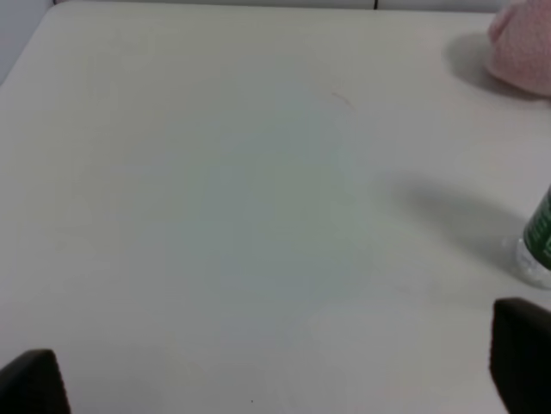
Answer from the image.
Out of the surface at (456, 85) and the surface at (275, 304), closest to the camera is the surface at (275, 304).
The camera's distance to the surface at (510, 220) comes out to 45 cm.
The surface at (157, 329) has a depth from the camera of 38 cm.
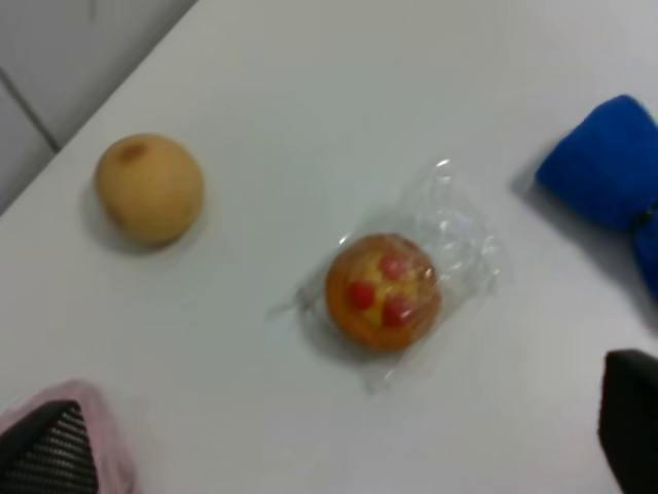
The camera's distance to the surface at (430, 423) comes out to 40 cm.
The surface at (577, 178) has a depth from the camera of 44 cm.
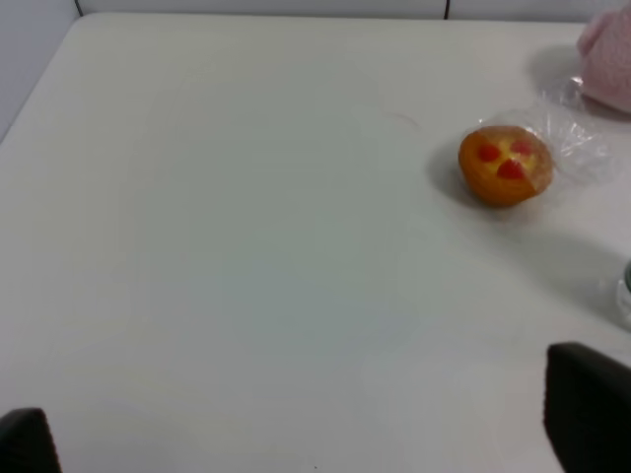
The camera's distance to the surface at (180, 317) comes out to 41 cm.
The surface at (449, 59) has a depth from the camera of 61 cm.
